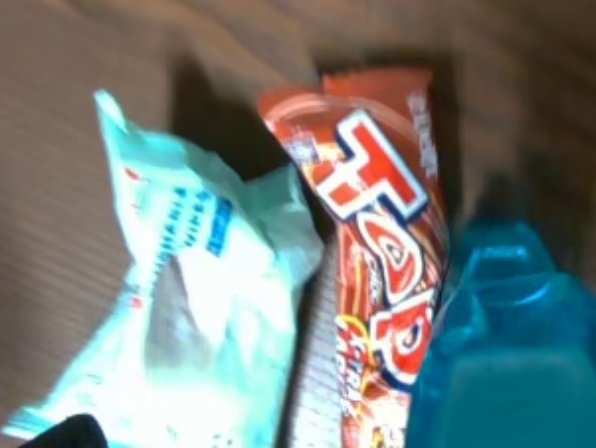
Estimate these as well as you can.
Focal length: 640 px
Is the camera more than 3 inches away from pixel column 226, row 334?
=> Yes.
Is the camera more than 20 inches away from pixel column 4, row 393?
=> No.
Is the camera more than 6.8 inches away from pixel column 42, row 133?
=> Yes.
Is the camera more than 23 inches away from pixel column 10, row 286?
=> No.
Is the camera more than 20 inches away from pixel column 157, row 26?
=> No.
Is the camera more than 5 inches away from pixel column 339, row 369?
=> Yes.
